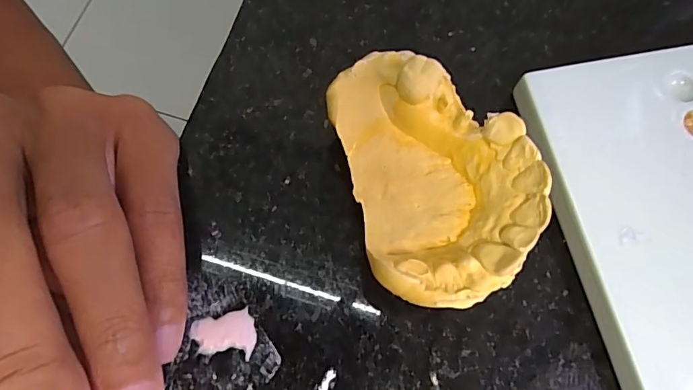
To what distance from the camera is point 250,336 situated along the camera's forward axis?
0.137 metres

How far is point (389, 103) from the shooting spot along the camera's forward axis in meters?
0.135

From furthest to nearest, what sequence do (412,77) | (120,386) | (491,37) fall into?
(491,37) > (412,77) > (120,386)

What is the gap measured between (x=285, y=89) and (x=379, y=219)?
0.193ft

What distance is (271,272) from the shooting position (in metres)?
0.144

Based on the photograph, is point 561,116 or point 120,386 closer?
point 120,386

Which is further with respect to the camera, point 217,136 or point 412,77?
point 217,136

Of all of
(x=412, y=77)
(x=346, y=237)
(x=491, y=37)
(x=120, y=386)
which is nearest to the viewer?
(x=120, y=386)

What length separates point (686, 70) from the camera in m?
0.158

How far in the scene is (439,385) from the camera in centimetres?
13.5

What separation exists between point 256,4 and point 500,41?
3.54 inches

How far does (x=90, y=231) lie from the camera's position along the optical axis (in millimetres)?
102

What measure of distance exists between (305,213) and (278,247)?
0.044 ft

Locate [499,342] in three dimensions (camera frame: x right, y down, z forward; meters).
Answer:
(0.045, 0.043, 0.139)

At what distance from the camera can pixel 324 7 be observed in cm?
17.5

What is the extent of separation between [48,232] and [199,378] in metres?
0.059

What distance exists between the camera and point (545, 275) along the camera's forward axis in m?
0.146

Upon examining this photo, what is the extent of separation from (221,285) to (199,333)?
0.048ft

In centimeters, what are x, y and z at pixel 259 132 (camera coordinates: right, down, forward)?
(-2.9, -2.1, 15.7)

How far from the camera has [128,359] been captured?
0.343 feet

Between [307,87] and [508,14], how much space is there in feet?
0.262

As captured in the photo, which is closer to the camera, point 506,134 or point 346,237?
point 506,134

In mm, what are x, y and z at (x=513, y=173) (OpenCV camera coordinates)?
(44, -6, 124)
